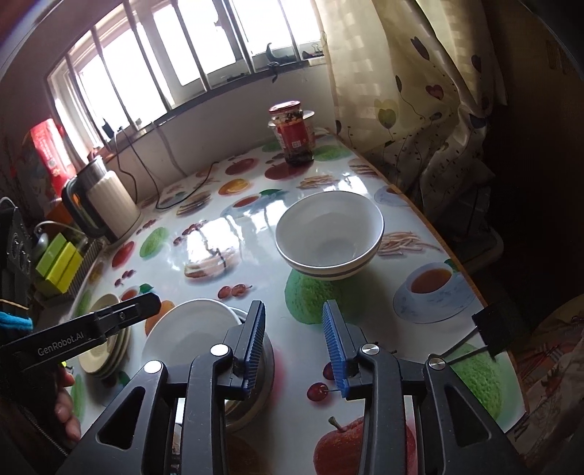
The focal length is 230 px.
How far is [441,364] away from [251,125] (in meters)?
0.700

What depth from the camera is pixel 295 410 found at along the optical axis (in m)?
0.161

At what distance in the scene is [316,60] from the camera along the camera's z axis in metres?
0.485

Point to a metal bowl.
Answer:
[256, 387]

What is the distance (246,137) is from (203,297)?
20.80 inches

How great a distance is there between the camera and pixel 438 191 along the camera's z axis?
44.5 centimetres

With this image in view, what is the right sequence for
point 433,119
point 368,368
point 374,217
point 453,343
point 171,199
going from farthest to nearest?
point 171,199, point 433,119, point 374,217, point 453,343, point 368,368

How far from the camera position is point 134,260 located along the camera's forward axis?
1.311ft

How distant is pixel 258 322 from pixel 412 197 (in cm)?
53.3

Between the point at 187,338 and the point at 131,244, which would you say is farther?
the point at 131,244

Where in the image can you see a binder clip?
(489, 333)

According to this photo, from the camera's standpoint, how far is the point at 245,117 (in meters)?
0.577

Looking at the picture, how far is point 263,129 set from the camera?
61.1cm

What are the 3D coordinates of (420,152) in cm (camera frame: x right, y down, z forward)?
(31.3, -23.2, 44.5)

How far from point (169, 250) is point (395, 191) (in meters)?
0.410

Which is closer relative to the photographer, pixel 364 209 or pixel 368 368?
pixel 368 368

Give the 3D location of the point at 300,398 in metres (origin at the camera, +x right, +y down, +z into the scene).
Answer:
(0.008, 0.133, 0.167)

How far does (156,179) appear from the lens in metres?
0.645

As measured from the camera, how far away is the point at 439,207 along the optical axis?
1.527 feet
